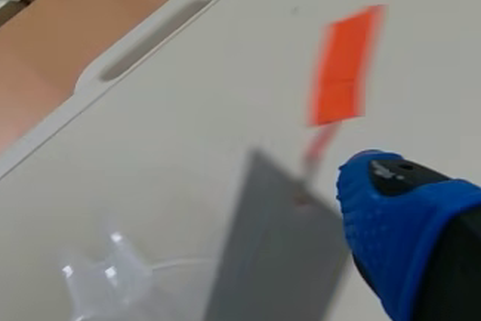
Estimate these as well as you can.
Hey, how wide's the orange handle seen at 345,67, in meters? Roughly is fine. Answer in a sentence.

The orange handle seen at 345,67 is roughly 0.03 meters across.

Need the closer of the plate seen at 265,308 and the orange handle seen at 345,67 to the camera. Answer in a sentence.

Between the plate seen at 265,308 and the orange handle seen at 345,67, the one that comes first in depth is the plate.

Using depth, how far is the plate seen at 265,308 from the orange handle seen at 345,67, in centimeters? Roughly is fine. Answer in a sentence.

The real-world distance between the plate seen at 265,308 and the orange handle seen at 345,67 is approximately 21 centimeters.

